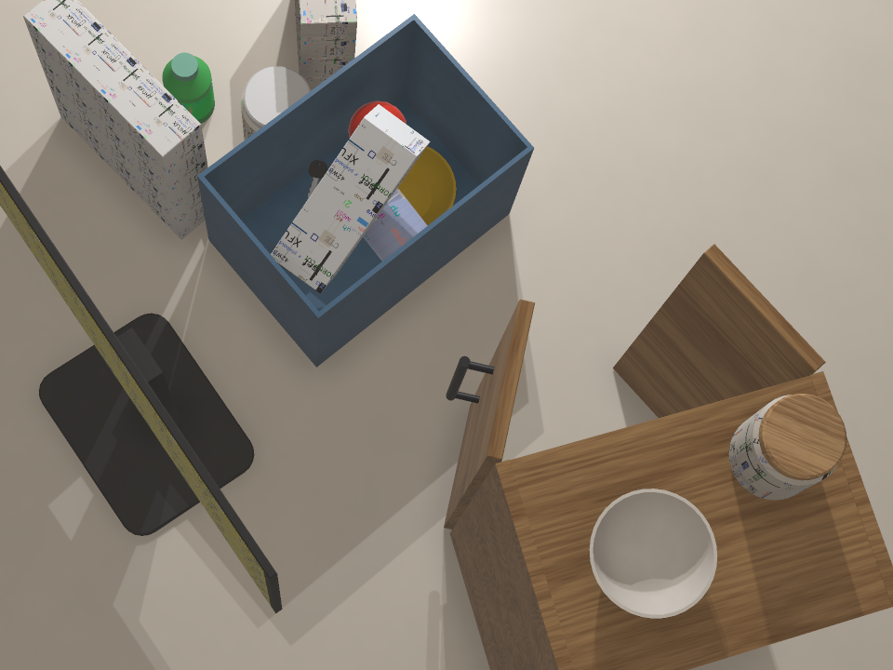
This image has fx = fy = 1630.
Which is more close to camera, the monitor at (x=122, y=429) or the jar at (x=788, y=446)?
the jar
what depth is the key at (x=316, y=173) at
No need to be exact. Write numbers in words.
one hundred eighty-five centimetres
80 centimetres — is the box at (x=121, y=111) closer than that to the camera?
no
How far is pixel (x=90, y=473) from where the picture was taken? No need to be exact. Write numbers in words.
one hundred eighty-three centimetres
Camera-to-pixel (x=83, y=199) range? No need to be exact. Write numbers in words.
one hundred ninety-two centimetres
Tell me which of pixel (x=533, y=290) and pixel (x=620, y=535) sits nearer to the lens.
pixel (x=620, y=535)
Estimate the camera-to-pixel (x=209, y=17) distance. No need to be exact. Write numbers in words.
two hundred centimetres
